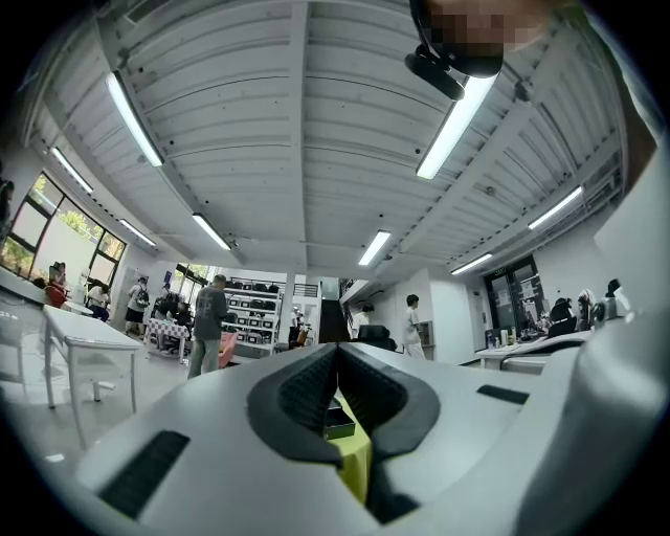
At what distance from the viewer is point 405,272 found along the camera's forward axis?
4379 mm

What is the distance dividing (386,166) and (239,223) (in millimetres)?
2629

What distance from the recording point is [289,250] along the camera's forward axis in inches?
139.47

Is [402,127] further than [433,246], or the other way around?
[433,246]

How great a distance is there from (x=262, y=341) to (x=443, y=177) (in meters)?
4.386

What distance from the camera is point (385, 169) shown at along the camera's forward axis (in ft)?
5.302

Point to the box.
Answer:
(338, 419)

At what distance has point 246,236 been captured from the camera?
3.028 meters

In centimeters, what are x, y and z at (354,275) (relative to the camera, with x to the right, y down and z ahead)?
(54.1, 23.5, 443.3)

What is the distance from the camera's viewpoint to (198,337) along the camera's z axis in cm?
145.8

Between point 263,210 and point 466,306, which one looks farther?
point 466,306

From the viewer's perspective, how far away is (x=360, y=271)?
446.5cm

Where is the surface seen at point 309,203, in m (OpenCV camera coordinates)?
(-0.380, -0.943, 2.219)

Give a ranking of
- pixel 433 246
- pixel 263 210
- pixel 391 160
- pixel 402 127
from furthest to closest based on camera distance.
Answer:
pixel 433 246 > pixel 263 210 > pixel 391 160 > pixel 402 127

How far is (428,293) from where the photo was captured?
11.948 ft

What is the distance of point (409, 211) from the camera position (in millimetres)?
2226

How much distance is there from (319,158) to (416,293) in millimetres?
3985

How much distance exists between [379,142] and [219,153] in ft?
5.960
